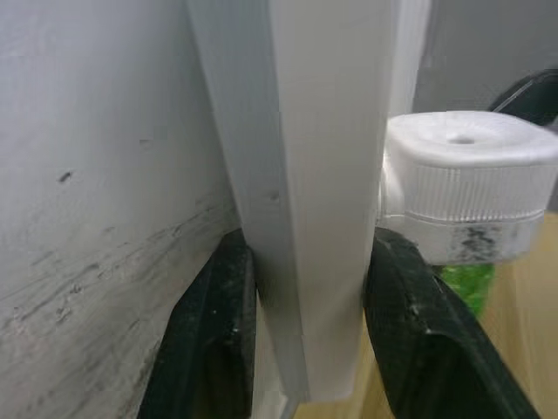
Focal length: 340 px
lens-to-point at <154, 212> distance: 8.3 cm
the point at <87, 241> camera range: 7.3 cm
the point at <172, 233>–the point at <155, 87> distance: 3.7 cm
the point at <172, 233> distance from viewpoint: 9.0 cm
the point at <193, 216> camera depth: 9.4 cm
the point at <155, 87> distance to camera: 7.2 cm
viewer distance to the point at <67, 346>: 7.7 cm
